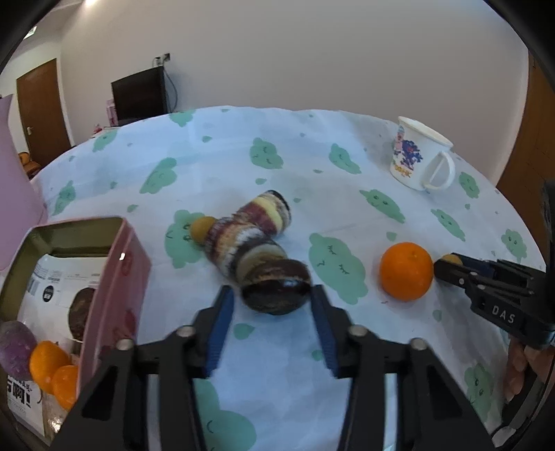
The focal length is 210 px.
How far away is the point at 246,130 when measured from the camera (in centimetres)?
28.0

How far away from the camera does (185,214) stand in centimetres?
19.5

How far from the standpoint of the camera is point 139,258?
0.133m

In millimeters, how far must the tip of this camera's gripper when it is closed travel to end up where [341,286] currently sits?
56

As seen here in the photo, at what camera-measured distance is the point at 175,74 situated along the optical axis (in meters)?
1.123

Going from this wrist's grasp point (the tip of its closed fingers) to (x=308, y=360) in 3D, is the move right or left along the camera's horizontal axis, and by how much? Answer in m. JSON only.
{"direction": "right", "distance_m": 0.022}

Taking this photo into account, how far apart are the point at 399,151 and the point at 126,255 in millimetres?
357

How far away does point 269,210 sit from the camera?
157 mm

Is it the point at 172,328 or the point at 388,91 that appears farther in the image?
the point at 388,91

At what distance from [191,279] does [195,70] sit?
1.597 m

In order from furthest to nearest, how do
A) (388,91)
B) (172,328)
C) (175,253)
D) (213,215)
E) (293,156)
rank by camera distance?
(388,91), (293,156), (213,215), (175,253), (172,328)

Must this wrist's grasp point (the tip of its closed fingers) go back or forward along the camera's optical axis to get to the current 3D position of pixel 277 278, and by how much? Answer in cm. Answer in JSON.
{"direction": "back", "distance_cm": 1.9}

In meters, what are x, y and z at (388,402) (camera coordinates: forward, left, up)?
(0.088, -0.074, -0.104)

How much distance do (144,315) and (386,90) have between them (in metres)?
1.306

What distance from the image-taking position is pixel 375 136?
322mm

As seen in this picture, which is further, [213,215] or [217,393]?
[213,215]

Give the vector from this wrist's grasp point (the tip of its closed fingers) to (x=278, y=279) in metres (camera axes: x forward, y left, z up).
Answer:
(-0.019, -0.004, 0.012)

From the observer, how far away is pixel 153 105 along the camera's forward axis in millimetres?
1236

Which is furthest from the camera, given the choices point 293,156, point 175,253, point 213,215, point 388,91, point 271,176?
point 388,91

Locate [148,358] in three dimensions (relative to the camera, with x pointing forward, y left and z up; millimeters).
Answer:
(62, 48, -47)

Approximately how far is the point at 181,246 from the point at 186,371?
0.127m

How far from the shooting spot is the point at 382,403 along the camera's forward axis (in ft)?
0.134

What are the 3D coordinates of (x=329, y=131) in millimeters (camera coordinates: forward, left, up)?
(304, -93, 172)

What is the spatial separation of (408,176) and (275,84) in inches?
44.64

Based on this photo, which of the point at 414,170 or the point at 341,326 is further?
the point at 414,170

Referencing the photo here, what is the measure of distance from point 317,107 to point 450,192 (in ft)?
3.388

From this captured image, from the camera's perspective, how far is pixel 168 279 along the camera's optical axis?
146 mm
